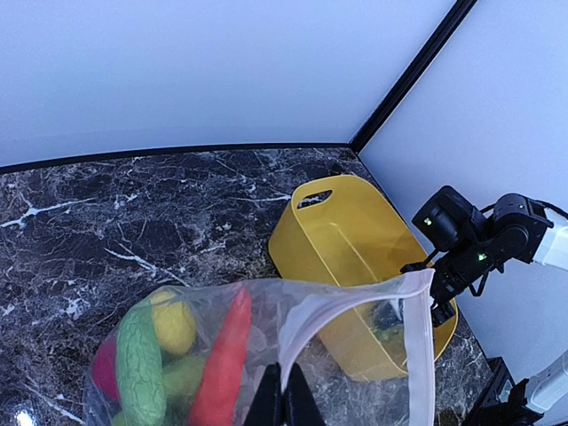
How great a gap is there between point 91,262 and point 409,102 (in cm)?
79.3

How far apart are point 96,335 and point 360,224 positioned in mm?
468

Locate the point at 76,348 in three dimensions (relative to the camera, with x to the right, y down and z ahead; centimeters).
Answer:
(-23.4, 15.7, 28.0)

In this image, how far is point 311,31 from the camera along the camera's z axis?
475 millimetres

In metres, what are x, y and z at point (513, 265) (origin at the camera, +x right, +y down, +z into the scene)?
(0.552, 0.120, 0.553)

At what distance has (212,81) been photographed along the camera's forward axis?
0.478 meters

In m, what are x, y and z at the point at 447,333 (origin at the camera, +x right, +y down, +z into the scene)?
(0.262, 0.182, 0.391)

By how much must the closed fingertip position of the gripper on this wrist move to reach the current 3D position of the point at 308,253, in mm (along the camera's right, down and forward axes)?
(38, -5, 291)

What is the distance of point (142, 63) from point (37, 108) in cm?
17.7

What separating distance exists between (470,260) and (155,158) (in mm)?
514

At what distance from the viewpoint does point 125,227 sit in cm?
40.3

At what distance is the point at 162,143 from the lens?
534 mm

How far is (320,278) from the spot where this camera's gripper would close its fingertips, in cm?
28.8

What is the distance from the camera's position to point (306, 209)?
51.3 cm

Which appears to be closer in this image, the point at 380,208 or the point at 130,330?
the point at 130,330

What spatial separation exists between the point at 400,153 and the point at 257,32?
1.702ft

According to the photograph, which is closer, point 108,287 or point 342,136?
point 108,287

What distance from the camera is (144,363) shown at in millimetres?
216

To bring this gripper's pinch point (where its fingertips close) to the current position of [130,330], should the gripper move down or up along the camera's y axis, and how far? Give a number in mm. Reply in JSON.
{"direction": "down", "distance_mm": 49}

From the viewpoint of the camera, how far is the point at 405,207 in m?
0.788

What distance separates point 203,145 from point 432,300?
48.7 cm

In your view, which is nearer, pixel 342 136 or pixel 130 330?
pixel 130 330

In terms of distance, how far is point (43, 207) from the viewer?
35.6 centimetres

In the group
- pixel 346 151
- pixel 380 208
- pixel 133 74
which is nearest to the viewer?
pixel 133 74

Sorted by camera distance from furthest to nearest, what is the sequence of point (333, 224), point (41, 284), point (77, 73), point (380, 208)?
point (333, 224), point (380, 208), point (77, 73), point (41, 284)

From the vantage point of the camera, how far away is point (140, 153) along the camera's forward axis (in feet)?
1.621

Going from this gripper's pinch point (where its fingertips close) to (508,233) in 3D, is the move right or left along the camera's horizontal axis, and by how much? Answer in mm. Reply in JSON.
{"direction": "right", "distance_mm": 258}
